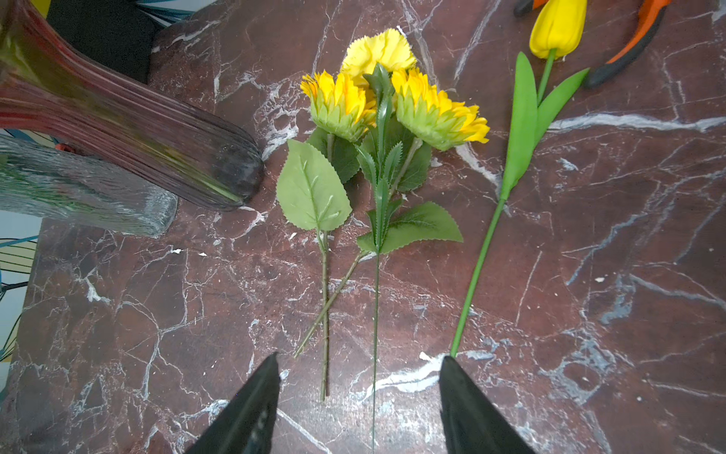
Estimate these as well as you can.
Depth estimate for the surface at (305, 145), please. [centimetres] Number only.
22.4

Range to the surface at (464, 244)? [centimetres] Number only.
23.2

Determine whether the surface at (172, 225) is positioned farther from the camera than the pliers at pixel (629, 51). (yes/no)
yes

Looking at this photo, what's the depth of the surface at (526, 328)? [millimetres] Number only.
205

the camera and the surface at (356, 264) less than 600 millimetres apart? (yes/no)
yes

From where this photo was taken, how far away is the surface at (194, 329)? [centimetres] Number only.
32.9

